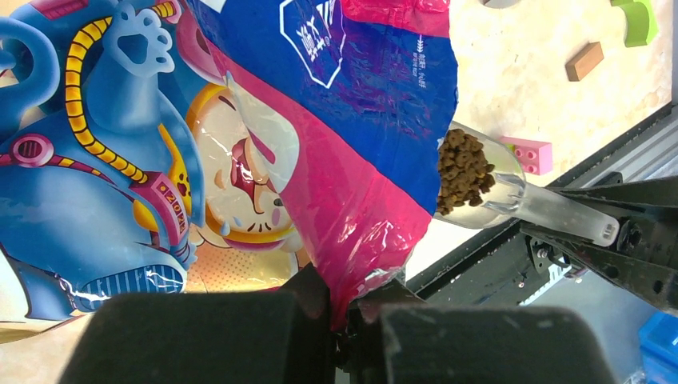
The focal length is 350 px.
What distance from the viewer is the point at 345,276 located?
0.271 ft

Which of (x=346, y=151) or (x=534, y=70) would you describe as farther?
(x=534, y=70)

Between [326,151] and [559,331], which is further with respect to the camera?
[326,151]

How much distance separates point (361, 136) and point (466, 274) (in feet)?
1.36

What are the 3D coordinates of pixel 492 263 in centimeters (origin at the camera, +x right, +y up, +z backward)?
(20.1, -9.7, -46.9)

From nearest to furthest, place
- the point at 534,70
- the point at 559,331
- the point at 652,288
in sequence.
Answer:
the point at 559,331 < the point at 652,288 < the point at 534,70

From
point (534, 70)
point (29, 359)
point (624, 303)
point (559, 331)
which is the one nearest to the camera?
point (559, 331)

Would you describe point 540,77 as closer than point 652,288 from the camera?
No

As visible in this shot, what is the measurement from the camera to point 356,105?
94 mm

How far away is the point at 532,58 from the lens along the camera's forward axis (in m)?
0.41

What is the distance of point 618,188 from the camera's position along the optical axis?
22.0 cm

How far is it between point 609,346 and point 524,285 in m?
0.33

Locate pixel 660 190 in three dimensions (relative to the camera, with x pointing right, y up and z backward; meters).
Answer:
(0.180, 0.001, -0.195)

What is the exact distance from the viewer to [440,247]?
427 mm

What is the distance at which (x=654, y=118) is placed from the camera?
1.833 ft

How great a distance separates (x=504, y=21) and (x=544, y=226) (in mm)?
252

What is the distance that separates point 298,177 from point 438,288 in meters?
0.40

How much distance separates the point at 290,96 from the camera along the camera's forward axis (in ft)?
0.31

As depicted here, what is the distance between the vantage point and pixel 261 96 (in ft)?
0.32

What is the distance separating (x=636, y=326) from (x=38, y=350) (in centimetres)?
92.9

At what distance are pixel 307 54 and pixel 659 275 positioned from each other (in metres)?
0.21

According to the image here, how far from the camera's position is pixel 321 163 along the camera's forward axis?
90 millimetres

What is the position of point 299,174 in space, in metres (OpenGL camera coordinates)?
(-0.012, 0.005, -0.092)
